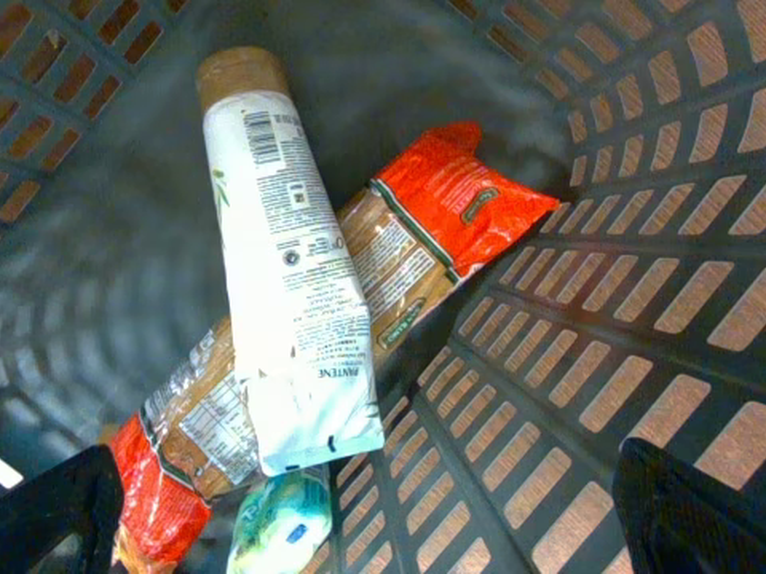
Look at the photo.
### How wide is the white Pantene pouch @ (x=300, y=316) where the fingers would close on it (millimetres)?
approx. 61 millimetres

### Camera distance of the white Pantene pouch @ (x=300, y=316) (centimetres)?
approx. 24.9 centimetres

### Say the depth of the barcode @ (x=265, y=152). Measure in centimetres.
approx. 25.5 centimetres

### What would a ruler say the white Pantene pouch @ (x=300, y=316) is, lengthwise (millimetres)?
approx. 209 millimetres

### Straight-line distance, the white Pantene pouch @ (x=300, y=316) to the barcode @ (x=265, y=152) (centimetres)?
approx. 8.3 centimetres

